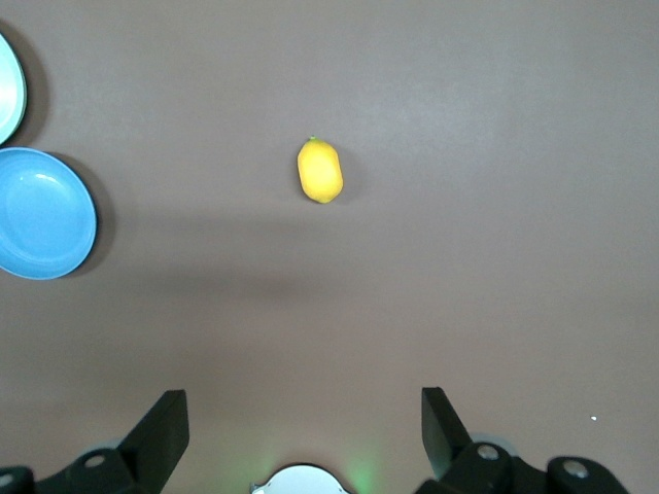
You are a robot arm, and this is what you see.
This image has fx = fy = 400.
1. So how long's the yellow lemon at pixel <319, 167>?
Approximately 9.2 cm.
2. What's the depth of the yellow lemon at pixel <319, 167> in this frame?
52.6 cm from the camera.
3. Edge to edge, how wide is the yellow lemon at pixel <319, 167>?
That'd be about 5.4 cm.
